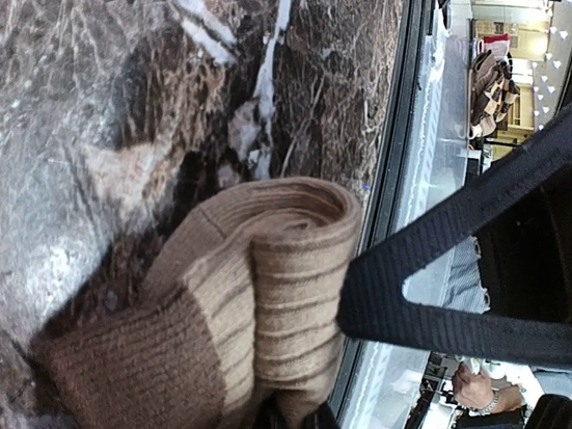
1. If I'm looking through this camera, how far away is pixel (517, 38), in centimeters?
337.9 cm
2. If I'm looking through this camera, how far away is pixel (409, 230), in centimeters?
7.9 cm
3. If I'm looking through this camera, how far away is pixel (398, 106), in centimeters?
19.3 cm
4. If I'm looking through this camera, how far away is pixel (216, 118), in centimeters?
7.6 cm
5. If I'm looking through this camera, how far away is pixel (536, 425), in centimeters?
8.6 cm
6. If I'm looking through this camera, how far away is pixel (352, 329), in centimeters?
7.7 cm
